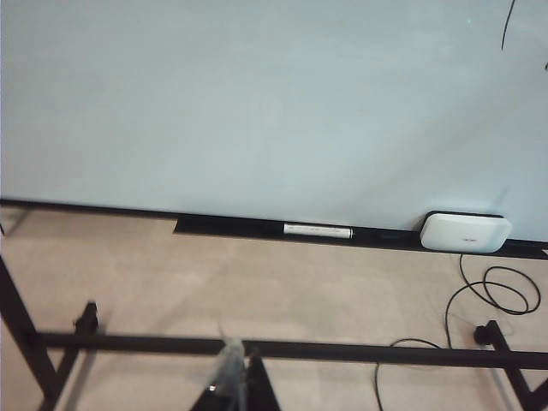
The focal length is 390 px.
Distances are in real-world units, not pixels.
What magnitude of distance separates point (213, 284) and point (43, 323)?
52.4cm

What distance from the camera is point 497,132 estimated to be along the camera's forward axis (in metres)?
0.51

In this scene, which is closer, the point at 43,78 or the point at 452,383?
the point at 43,78

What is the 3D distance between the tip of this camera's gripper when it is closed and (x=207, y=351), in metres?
0.79

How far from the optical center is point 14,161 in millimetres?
533

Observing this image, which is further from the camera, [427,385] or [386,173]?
[427,385]

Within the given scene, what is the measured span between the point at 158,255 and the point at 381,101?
1167mm

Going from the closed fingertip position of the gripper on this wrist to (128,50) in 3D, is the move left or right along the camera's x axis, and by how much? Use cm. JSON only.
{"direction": "left", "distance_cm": 16.4}

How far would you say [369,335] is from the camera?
4.167ft

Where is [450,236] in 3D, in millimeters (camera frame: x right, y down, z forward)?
(257, 46, 593)

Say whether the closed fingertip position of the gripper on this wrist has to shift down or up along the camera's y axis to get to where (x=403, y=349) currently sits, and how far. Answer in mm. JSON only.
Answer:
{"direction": "down", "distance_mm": 277}

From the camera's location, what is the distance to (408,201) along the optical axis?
58.5 cm

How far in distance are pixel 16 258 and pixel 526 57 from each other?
1568mm

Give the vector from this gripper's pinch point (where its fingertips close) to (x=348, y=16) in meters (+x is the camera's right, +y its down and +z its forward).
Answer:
(0.082, -0.244, 0.329)

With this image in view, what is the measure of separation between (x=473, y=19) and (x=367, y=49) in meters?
0.12

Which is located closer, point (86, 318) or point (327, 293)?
point (86, 318)

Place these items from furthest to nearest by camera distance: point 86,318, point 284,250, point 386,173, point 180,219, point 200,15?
point 284,250 → point 86,318 → point 180,219 → point 386,173 → point 200,15

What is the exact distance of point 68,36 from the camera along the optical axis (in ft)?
1.42

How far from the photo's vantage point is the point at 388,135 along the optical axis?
1.692 feet

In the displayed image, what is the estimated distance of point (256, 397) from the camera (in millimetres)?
79

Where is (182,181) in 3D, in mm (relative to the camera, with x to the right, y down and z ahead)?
(-142, -35, 558)

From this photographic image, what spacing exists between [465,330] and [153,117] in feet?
4.13

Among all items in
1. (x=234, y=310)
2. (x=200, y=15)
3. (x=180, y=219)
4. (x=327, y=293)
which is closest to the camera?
(x=200, y=15)

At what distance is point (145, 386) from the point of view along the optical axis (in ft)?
3.51

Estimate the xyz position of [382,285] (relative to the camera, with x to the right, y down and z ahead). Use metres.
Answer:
(0.374, 0.293, 1.441)

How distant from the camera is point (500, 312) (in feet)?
4.59

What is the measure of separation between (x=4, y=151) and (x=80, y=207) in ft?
0.39
